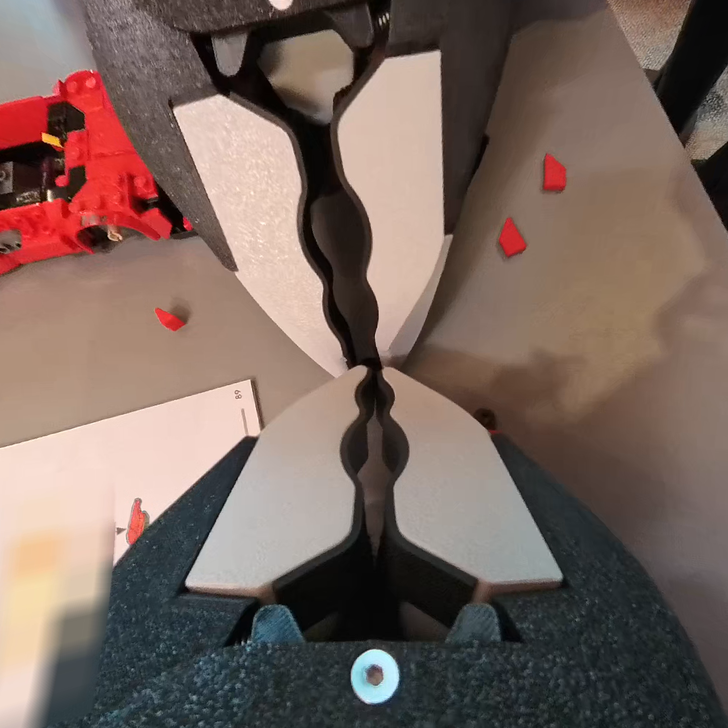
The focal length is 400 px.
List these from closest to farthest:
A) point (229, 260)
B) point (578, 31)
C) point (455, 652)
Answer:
point (455, 652) → point (229, 260) → point (578, 31)

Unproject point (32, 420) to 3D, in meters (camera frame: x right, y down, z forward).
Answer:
(-0.135, 0.024, 0.165)

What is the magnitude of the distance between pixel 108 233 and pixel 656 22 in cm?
140.7

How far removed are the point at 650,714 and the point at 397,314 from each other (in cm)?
10.5

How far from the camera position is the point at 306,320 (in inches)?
5.07

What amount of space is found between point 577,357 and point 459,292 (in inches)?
2.00

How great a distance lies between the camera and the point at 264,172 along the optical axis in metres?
0.109

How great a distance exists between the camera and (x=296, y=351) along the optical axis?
16.1 cm

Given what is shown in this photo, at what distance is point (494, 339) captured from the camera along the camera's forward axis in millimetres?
153

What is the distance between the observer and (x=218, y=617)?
57 millimetres

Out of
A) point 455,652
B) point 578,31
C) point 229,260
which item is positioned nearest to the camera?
point 455,652

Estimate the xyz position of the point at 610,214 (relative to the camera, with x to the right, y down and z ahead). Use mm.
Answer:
(99, -59, 162)

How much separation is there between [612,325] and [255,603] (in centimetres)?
15.2

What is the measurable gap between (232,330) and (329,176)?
7.1 centimetres

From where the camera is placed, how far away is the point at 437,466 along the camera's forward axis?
0.277 ft

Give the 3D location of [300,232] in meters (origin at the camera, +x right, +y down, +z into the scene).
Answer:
(-0.018, -0.036, 0.116)

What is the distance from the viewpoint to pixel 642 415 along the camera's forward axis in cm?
13.9

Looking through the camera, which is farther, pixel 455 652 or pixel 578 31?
pixel 578 31

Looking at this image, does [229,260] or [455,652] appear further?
[229,260]

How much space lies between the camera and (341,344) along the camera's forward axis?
13.3 centimetres

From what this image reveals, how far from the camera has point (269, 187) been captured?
11.1cm

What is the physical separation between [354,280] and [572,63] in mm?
136
